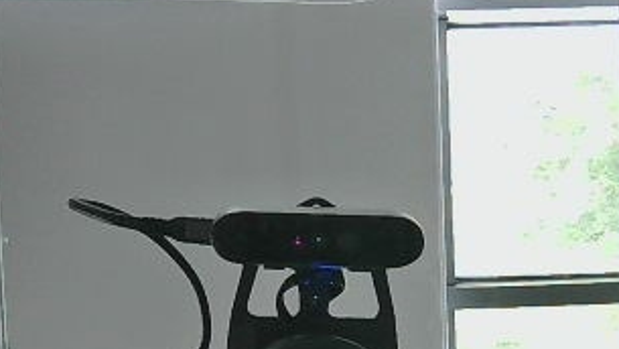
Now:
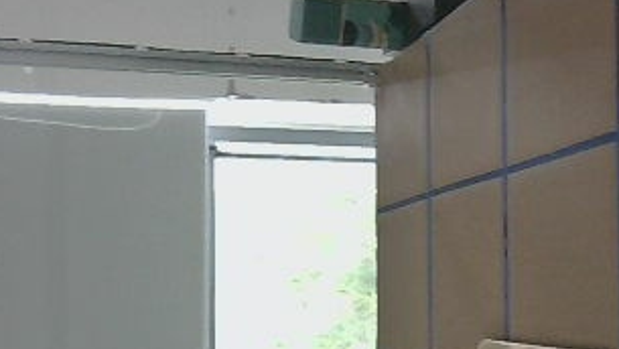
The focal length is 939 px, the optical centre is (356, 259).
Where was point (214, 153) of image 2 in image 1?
[445, 24]
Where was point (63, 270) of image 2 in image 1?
[296, 154]
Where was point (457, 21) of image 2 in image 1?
out of view
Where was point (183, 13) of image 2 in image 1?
out of view
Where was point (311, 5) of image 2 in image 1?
out of view
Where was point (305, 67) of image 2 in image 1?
out of view
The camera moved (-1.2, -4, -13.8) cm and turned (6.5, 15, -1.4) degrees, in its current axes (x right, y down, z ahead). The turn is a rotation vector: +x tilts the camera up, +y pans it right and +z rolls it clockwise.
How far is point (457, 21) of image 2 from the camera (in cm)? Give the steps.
Same point in image 1: out of view, so can't triangulate
Depth by eye ≈ 123.4 cm
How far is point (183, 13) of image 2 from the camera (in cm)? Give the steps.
Same point in image 1: out of view, so can't triangulate
Depth by eye ≈ 240.8 cm
